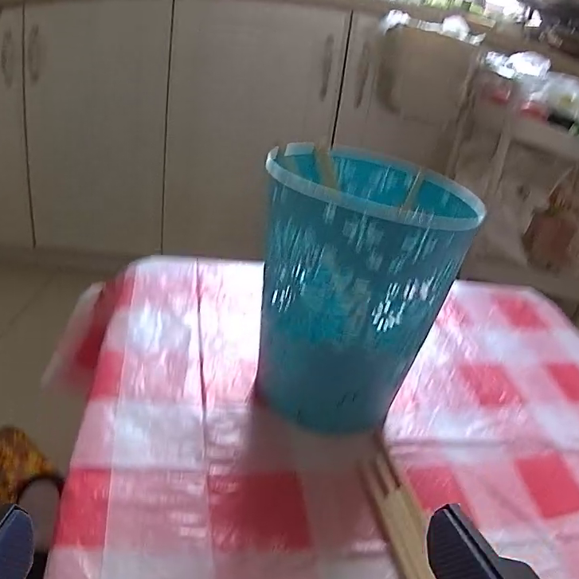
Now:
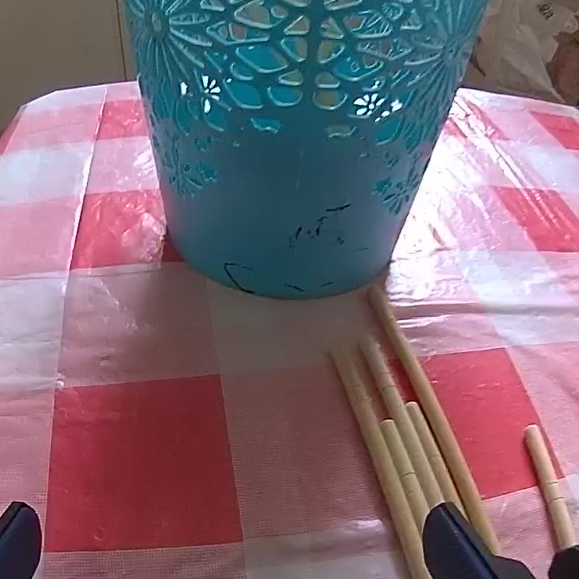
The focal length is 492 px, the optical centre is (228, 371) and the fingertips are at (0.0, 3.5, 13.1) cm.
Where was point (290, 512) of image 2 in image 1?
[337, 538]
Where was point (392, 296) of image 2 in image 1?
[386, 436]
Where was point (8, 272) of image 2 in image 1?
[159, 397]
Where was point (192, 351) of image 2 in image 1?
[281, 457]
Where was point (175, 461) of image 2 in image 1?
[277, 512]
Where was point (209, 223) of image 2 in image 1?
[292, 388]
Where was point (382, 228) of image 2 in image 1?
[385, 397]
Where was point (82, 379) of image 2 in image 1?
[220, 467]
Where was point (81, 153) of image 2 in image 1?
[188, 320]
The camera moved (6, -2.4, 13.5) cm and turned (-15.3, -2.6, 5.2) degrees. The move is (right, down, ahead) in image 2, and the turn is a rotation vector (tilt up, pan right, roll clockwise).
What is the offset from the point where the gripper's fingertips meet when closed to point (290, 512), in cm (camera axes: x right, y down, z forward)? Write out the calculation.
Match in image 1: (337, 538)
Lens distortion: too large to triangulate
Depth ≈ 13.3 cm
Right of the camera = (x - centre x) · depth / focal length = (290 - 228) · 13.3 / 492 = 1.7 cm
Down from the camera = (y - centre y) · depth / focal length = (512 - 371) · 13.3 / 492 = 3.8 cm
From the fingertips = (right, down, depth) - fingertips = (1.7, 3.8, 13.3) - (0.0, 3.5, 13.1) = (1.7, 0.3, 0.2) cm
Between the fingers? yes
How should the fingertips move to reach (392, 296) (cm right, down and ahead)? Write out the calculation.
Match in image 1: (386, 436)
Lens distortion: too large to triangulate
Depth ≈ 18.4 cm
Right of the camera ≈ 6.4 cm
Down from the camera ≈ -2.9 cm
From the fingertips = (right, down, depth) - fingertips = (6.4, -2.9, 18.4) - (0.0, 3.5, 13.1) = (6.4, -6.4, 5.3) cm
Between the fingers? no
